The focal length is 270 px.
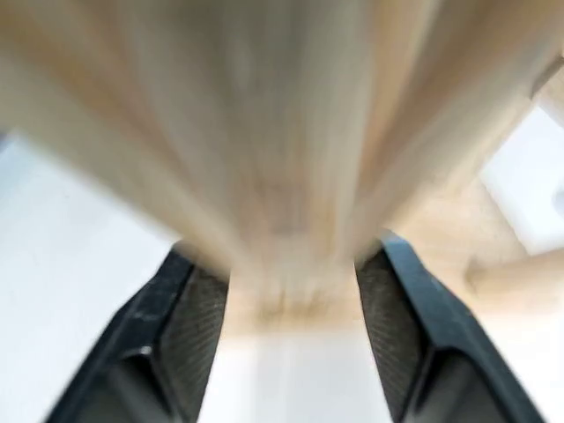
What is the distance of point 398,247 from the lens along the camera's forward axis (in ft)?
0.231

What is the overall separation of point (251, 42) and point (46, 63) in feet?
0.102

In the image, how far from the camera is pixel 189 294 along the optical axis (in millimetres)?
62

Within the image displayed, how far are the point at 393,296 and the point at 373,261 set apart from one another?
0.44 inches

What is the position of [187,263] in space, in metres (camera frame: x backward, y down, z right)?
(-0.067, 0.010, -0.025)

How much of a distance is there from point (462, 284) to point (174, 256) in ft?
0.622

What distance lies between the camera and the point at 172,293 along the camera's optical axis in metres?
0.060

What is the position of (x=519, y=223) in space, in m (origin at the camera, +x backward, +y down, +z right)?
(-0.218, 0.002, 0.190)

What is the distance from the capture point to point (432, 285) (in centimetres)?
6.1

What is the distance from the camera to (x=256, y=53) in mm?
45

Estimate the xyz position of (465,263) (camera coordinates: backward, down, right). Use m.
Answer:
(-0.195, 0.031, 0.130)

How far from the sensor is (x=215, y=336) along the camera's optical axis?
0.251 ft

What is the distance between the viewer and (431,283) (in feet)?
0.202

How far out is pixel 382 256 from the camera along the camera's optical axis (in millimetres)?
69

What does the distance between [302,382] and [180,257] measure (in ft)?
0.342

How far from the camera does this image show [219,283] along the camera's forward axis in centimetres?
7.4

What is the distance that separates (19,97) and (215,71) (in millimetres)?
30
